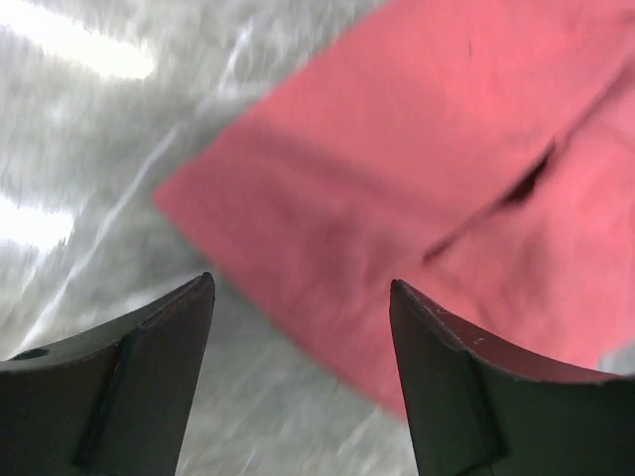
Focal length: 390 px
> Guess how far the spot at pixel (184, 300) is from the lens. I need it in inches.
4.6 in.
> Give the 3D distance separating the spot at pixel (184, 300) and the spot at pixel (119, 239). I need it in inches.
2.1 in.
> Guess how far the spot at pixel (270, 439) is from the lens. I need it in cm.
20.8 cm.
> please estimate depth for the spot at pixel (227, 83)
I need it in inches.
5.8 in.
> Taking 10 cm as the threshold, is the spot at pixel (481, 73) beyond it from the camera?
Yes.
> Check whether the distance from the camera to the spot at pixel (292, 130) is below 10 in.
Yes.
